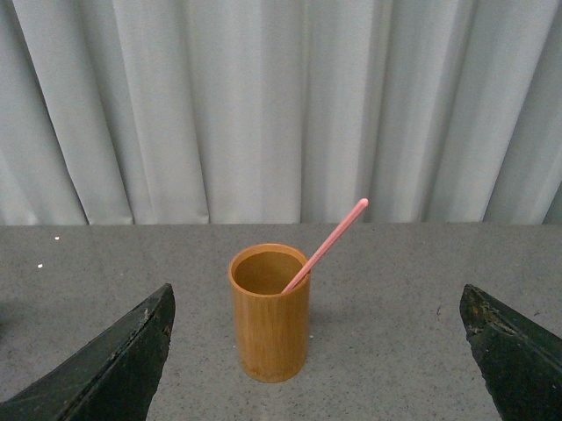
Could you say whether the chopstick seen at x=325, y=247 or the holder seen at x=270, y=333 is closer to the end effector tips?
the chopstick
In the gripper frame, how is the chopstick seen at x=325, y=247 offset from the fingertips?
0.031 m right / 0.113 m down / 0.182 m forward
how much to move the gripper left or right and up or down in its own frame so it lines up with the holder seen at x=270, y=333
0.019 m left / 0.198 m down
